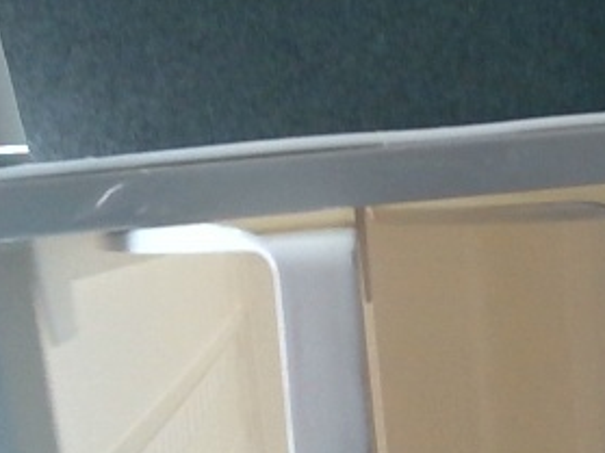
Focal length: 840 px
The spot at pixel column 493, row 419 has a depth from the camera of 7.8in.
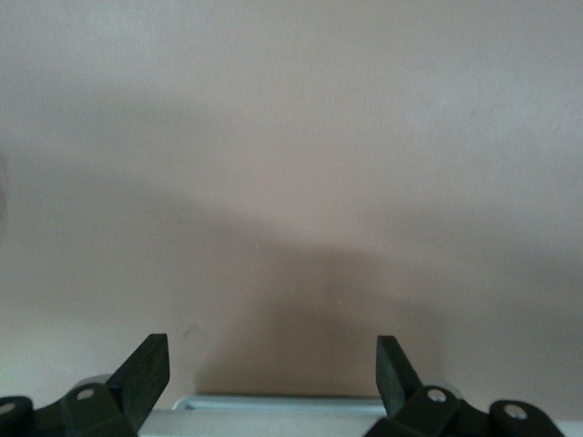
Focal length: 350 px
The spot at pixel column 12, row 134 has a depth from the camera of 12.5in.
